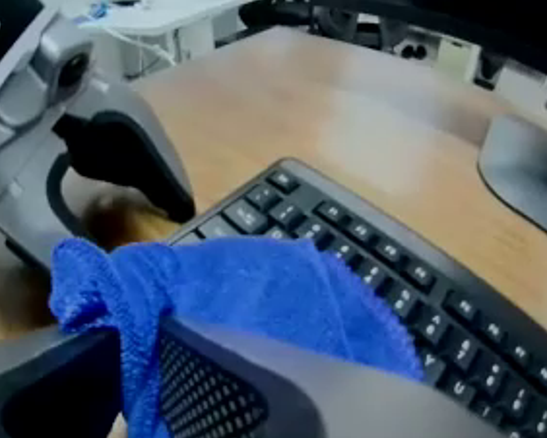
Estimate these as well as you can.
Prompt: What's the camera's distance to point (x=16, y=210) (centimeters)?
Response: Approx. 8.6 cm

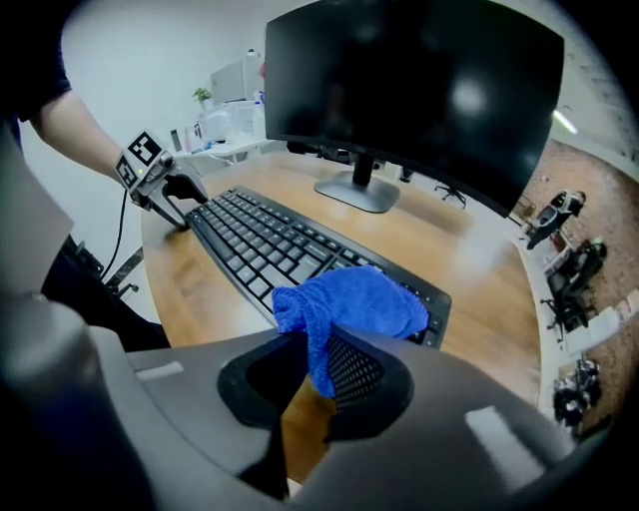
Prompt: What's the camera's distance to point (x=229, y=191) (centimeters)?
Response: Approx. 29.3 cm

